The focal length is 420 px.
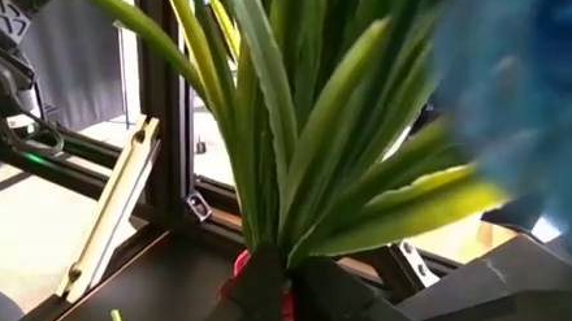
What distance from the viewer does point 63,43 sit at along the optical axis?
2100 millimetres

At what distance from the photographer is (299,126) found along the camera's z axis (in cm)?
10.3

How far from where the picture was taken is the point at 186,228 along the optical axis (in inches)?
14.78

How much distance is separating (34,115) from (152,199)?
0.672 feet

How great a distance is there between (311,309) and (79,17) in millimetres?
2469

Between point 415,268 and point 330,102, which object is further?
point 415,268

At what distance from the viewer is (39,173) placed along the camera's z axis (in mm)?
436

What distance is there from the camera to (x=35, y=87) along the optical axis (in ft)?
1.484

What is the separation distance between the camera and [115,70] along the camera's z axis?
2.475m

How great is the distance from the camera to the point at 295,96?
103 millimetres

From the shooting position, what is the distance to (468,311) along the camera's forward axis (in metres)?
0.140

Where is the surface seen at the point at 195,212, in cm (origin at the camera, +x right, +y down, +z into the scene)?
(-8.1, 4.6, 36.9)

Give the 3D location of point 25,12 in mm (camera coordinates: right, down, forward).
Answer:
(-275, -156, 433)

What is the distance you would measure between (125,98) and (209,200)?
2457mm

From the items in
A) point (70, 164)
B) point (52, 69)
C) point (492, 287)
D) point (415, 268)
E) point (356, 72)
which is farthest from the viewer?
point (52, 69)

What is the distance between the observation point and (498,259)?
0.159 meters

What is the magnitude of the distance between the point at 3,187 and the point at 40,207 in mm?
287

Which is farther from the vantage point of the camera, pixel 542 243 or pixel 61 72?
pixel 61 72

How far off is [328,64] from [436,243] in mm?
339

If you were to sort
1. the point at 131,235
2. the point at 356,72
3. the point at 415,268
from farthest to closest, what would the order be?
the point at 131,235 → the point at 415,268 → the point at 356,72

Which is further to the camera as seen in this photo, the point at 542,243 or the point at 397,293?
the point at 397,293

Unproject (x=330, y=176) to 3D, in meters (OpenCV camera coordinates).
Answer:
(0.010, 0.004, 0.102)

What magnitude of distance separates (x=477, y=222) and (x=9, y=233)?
67.58 inches
